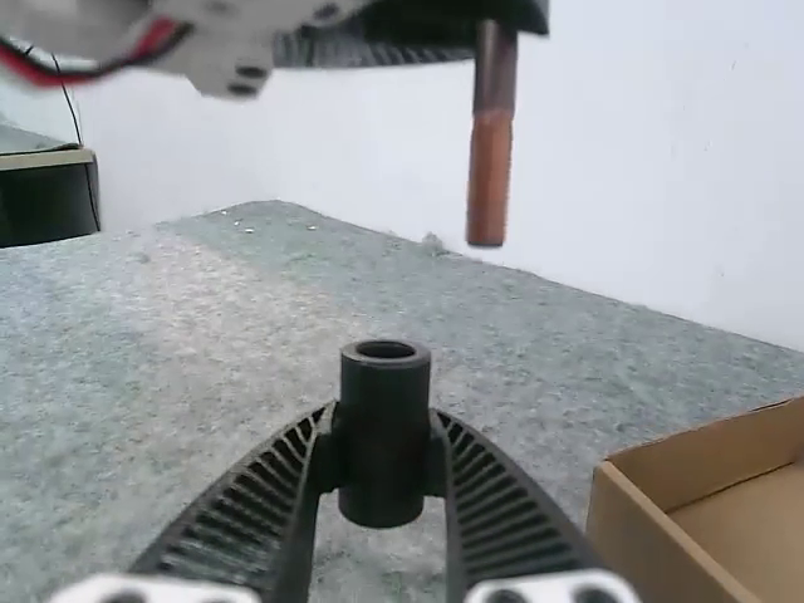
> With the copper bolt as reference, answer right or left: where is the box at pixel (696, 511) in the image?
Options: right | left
right
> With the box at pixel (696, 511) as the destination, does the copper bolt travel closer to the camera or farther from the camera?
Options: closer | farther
farther
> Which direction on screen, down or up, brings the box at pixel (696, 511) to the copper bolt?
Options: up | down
up
